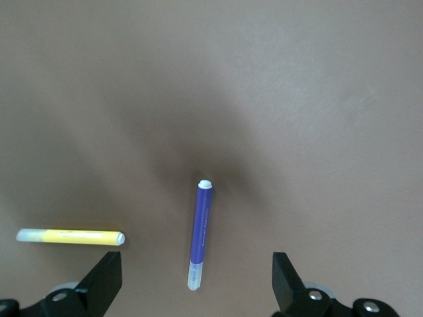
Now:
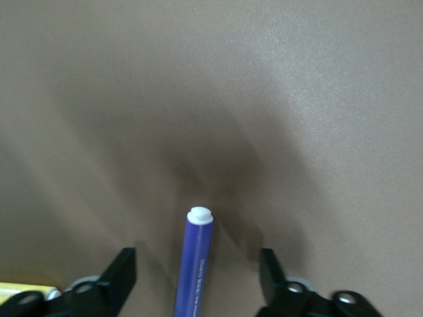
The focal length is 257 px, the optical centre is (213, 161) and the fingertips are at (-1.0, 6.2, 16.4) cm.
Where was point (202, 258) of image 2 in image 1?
[207, 207]
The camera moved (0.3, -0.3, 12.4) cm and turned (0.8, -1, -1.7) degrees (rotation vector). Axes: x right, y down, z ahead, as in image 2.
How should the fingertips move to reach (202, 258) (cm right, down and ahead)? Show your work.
Match in image 1: (207, 207)
Lens distortion: small
Without the rotation = (207, 207) rotated by (-0.8, 1, 1.7) degrees = (210, 211)
Disparity in y = 211 - 258 = -47 px
Pixels from centre = 211 - 161 = 50 px
Depth = (focal length × move down - pixels from centre × move ahead) / disparity = (257 × (-0.3) - 50 × 12.4) / (-47) = (-77.1 - 620) / (-47) = -697.1 / (-47) = 14.8 cm
Right of the camera = (x - centre x) × depth / focal length = (202 - 213) × 14.8 / 257 = -0.6 cm
Down from the camera = (y - centre y) × depth / focal length = (258 - 161) × 14.8 / 257 = 5.6 cm
Offset = (right, down, depth) - fingertips = (-0.6, 5.6, 14.8) - (-1.0, 6.2, 16.4) = (0.4, -0.6, -1.6) cm
If I closed now, would that point be between the fingertips? yes
